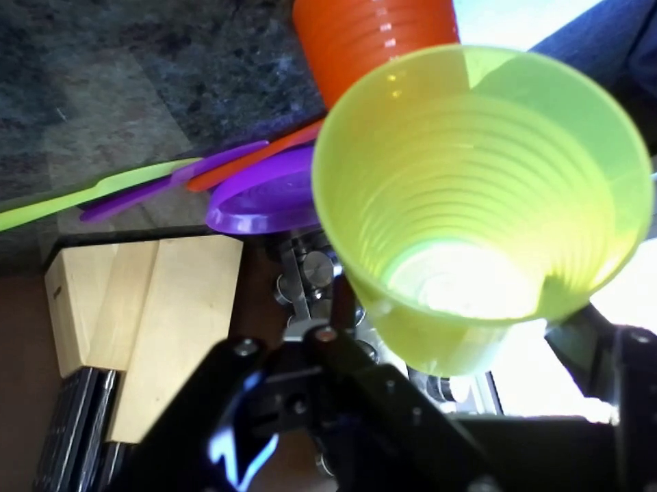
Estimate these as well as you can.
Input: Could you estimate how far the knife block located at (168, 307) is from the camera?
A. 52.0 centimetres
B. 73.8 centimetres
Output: A
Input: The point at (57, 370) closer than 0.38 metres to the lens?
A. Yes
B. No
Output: B
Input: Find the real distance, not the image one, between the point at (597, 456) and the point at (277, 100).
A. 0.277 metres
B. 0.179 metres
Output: A
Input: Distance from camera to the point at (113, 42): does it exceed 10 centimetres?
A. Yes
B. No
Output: A
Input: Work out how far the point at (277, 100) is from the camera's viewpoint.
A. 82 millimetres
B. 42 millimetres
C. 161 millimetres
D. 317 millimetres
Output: D
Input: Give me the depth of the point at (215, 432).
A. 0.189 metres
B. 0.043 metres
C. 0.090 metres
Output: C
